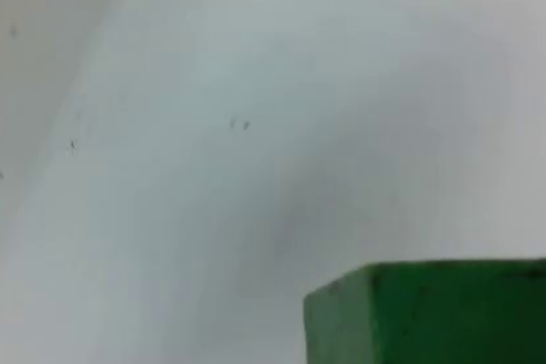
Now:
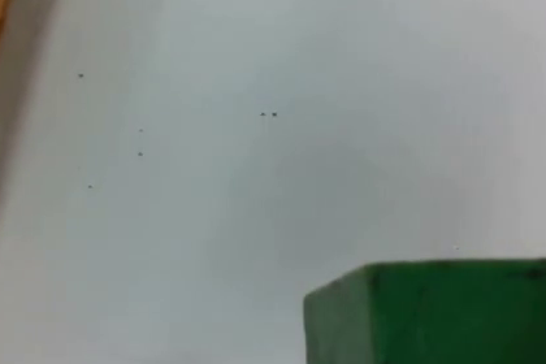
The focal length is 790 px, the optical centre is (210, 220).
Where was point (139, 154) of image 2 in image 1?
[70, 141]
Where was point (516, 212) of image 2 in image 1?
hidden
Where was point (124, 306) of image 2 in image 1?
[18, 332]
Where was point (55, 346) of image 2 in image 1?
out of view
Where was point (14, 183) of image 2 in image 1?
out of view
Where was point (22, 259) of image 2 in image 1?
out of view
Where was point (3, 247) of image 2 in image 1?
out of view
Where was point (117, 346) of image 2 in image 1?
out of view
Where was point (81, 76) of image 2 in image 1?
[11, 31]
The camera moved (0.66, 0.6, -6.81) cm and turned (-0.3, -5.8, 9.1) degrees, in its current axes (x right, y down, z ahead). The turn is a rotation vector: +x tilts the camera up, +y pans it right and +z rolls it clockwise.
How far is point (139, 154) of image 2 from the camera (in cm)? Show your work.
Match in image 1: (70, 141)
Lens distortion: small
With the camera's turn undone = (70, 141) rotated by (0.3, 5.8, -9.1) degrees = (140, 154)
Shift in x = 140 - 139 = 1 px, too small to triangulate
Depth: about 34.2 cm
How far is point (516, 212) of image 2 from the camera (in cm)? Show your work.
Match in image 1: hidden, so can't triangulate
Depth: about 32.6 cm
